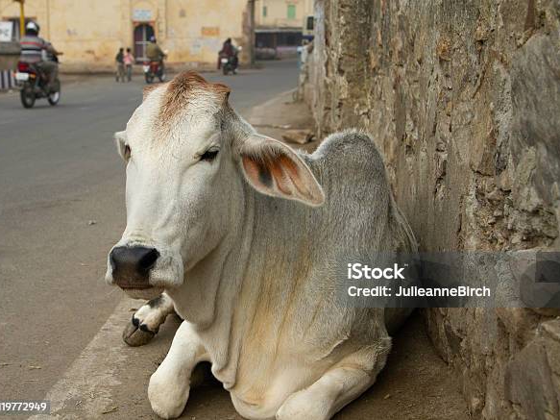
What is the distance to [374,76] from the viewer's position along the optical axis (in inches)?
231

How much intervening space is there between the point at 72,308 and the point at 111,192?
11.8 ft

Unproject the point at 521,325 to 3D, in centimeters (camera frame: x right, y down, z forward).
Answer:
(70, 33, 245)

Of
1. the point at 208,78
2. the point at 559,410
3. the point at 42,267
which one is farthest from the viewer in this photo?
the point at 208,78

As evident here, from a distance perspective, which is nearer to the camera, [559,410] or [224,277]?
[559,410]

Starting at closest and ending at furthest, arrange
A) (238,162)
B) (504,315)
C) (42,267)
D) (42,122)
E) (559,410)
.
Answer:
(559,410) < (504,315) < (238,162) < (42,267) < (42,122)

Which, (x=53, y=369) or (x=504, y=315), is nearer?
(x=504, y=315)

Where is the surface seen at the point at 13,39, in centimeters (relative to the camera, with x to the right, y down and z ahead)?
(-850, -543, 2725)

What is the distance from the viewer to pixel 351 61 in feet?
22.2

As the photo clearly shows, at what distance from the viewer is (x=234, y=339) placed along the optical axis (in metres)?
3.14

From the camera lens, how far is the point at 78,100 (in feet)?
62.8

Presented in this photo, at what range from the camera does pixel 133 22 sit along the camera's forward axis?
119 ft

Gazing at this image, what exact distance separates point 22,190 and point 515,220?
6.35 meters

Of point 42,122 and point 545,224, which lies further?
point 42,122

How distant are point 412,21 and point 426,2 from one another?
294 millimetres

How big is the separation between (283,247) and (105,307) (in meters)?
1.76

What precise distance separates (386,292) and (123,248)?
1263 mm

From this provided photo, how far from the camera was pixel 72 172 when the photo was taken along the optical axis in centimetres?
924

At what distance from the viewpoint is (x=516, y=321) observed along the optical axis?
2482 mm

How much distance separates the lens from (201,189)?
288 cm

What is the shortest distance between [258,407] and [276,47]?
47.1 m

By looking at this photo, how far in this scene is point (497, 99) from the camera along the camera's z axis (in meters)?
2.74

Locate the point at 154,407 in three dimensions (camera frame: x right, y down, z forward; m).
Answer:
(-0.48, 0.75, 3.23)
